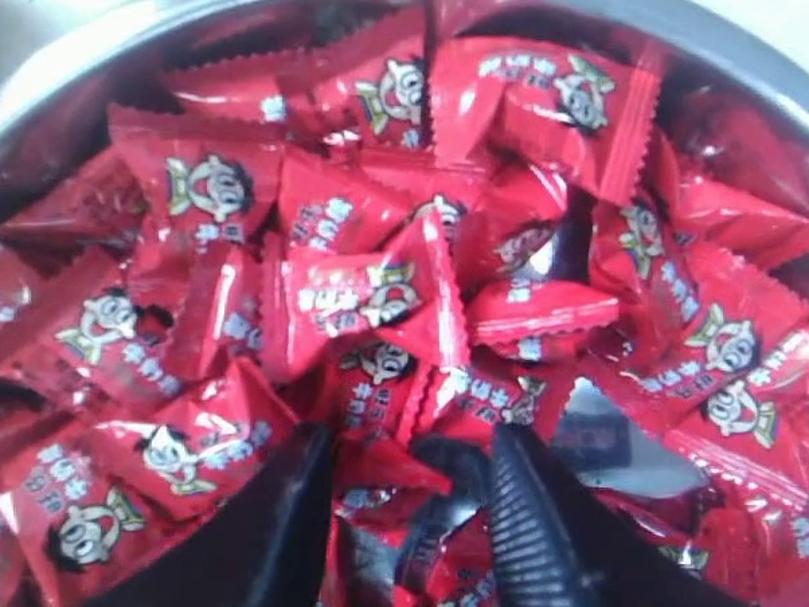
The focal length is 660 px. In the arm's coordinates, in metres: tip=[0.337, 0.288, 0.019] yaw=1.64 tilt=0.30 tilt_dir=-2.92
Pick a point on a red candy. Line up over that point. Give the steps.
Red candy: at (569, 108)
Going straight down, the gripper lands at: (414, 453)
Gap right in the image ≈ 0.026 m
Gap up in the image ≈ 0.065 m
Image right, in the arm's axes = (cos(yaw), sin(yaw)) = (cos(1.64), sin(1.64)) = (-0.069, 0.998)
Image up, in the arm's axes = (-sin(yaw), cos(yaw)) = (-0.998, -0.069)
Move = gap right × image right + gap up × image up = 0.026 × (-0.069, 0.998) + 0.065 × (-0.998, -0.069) = (-0.067, 0.021) m
Goal = tip + move = (0.337, 0.288) + (-0.067, 0.021) = (0.270, 0.309) m
Length of the move = √((-0.067)² + 0.021²) = 0.070 m
Already lined up (within 0.02 m)? 0.070 ≥ 0.02, so no
